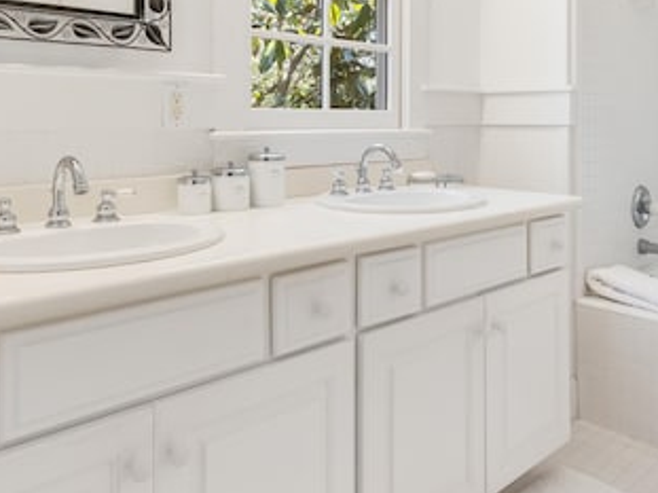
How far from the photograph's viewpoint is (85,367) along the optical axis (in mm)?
928

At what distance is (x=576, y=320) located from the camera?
2389 millimetres

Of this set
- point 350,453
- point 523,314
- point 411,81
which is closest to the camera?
point 350,453

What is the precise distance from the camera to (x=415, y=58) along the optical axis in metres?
2.17

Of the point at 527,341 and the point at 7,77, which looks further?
the point at 527,341

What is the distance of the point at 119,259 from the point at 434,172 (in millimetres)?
1514

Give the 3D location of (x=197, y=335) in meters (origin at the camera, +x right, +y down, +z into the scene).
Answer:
(-0.21, 0.14, 1.05)

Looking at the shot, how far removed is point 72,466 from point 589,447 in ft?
6.04

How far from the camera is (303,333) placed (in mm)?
1214

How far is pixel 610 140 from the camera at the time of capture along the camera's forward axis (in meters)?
2.49

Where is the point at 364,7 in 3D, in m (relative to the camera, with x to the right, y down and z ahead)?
(0.12, -0.82, 2.09)

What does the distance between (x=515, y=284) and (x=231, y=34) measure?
3.30 ft

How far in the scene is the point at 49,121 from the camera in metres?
1.37

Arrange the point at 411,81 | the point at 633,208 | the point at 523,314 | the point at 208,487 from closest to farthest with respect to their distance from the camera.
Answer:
the point at 208,487 < the point at 523,314 < the point at 411,81 < the point at 633,208

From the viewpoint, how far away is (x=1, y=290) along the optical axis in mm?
852

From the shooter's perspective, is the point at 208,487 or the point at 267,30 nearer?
the point at 208,487

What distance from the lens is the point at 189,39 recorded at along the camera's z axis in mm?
1603

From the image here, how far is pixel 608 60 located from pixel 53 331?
7.50 feet

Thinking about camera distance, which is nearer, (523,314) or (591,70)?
(523,314)

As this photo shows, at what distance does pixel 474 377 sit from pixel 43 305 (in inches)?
42.6

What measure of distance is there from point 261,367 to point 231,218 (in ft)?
1.50

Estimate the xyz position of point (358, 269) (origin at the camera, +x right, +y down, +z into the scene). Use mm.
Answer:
(60, 43, 1310)

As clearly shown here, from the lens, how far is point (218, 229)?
4.14 ft
